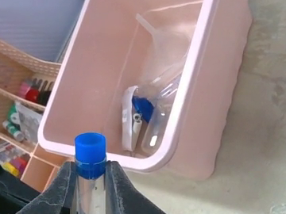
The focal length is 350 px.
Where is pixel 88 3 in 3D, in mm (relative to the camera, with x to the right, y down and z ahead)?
(-80, -149, 502)

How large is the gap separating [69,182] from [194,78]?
0.834ft

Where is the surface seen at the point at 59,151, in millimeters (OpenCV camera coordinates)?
(-105, 55, 417)

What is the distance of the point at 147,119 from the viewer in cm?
49.9

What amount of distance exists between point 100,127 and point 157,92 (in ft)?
0.344

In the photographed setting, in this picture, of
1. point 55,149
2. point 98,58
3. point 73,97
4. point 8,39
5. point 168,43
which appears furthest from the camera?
point 8,39

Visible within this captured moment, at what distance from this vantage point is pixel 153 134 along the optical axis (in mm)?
516

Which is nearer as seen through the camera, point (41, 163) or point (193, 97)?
point (193, 97)

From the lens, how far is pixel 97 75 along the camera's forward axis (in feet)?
1.710

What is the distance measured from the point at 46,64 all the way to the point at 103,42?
16.6 cm

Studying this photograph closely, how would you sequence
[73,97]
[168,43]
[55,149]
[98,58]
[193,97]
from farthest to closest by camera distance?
[168,43] > [98,58] > [73,97] > [55,149] > [193,97]

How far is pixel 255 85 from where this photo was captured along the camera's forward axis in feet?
1.534

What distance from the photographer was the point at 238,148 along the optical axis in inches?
17.52

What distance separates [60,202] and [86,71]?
1.392 feet

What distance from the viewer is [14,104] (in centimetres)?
73.3

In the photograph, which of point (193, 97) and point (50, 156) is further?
point (50, 156)

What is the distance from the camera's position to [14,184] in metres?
0.176

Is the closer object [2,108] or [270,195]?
[270,195]

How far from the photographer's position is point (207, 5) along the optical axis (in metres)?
0.369

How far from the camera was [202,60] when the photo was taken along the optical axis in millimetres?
358

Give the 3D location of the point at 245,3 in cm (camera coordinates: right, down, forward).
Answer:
(12.5, -12.9, 46.2)

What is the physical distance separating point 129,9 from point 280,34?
0.224 metres

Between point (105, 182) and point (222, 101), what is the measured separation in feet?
1.065
